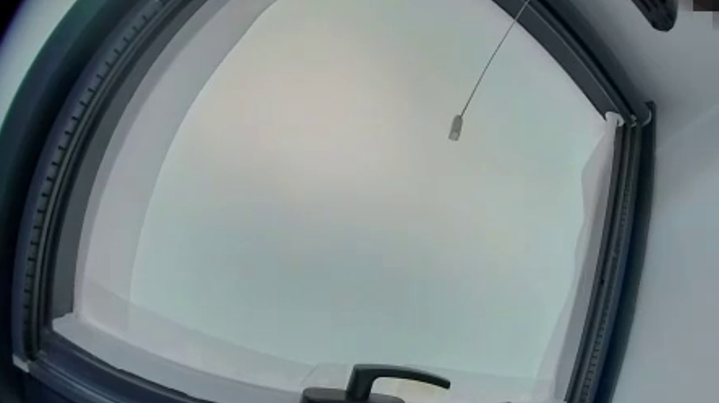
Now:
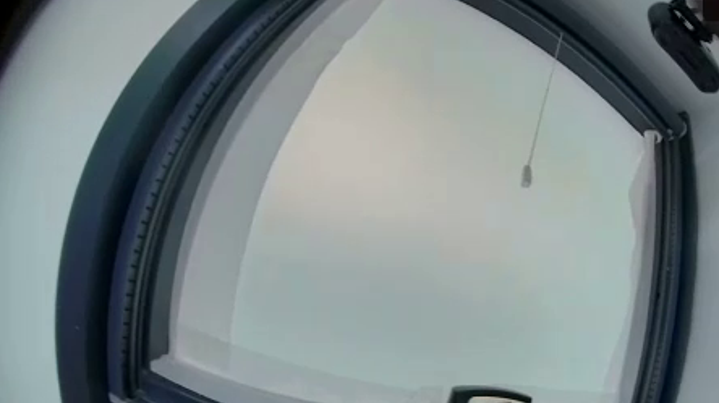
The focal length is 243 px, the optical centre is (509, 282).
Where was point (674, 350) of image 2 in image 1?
[615, 340]
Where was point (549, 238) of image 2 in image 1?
[484, 208]
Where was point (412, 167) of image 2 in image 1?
[333, 114]
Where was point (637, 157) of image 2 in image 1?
[595, 138]
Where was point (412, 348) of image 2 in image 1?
[313, 318]
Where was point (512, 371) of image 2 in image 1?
[432, 352]
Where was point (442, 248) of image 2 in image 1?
[356, 205]
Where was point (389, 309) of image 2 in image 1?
[289, 271]
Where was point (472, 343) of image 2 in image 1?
[383, 317]
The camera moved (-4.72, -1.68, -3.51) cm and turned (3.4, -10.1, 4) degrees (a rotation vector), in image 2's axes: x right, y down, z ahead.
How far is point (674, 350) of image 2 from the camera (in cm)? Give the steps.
Match in image 1: (615, 340)
Lens distortion: too large to triangulate
Depth ≈ 45.2 cm
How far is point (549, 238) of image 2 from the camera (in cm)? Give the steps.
Match in image 1: (484, 208)
Lens distortion: small
With the camera's turn undone = (484, 208) rotated by (-3.4, 10.1, -4) degrees = (522, 224)
Parallax in x = 522 - 549 = -27 px
Pixels from centre = 522 - 509 = 13 px
Depth = (focal length * move right - pixels from centre * move ahead) / parallax = (243 * (-4.72) - 13 * (-3.51)) / (-27) = (-1146.96 - (-45.63)) / (-27) = -1101.33 / (-27) = 40.8 cm
